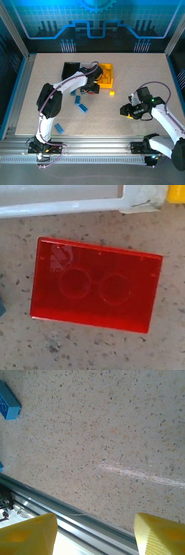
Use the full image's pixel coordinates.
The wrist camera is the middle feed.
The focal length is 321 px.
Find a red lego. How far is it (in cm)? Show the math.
Location: (95, 283)
Endpoints: (34, 276), (155, 294)
Size in the image = sqrt((155 - 34)^2 + (294 - 276)^2) = 122 px
Actual size: about 4.8 cm
Depth = focal length * actual size / size in the image = 321 * 4.8 / 122 = 12.6 cm
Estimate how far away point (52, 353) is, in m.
0.16
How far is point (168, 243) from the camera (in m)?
0.14
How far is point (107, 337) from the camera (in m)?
0.15
